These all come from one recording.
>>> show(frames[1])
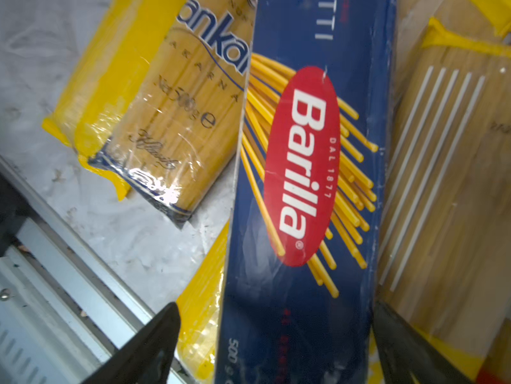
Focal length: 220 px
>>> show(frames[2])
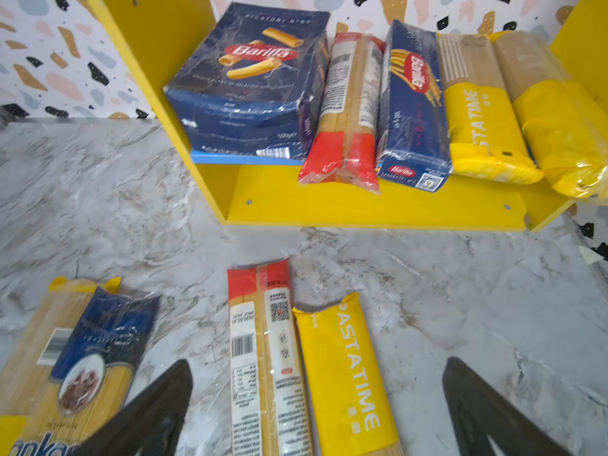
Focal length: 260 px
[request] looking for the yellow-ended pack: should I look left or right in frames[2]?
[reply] right
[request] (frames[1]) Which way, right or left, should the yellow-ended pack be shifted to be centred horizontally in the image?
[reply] right
